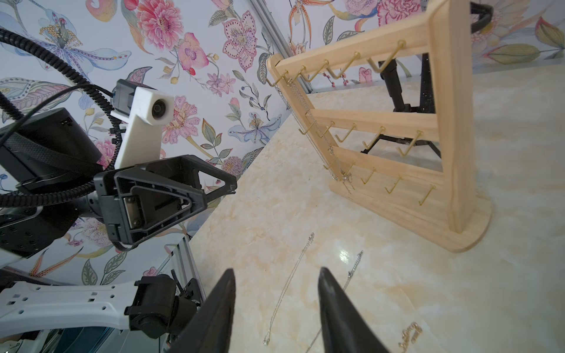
gripper tip distance to the gold hook at [401, 46] - 0.17 m
approach-axis distance from the gripper tips to the pale wooden jewelry display stand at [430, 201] - 0.19 m
the pale wooden jewelry display stand L-R distance from jaws - 0.24 m to the right
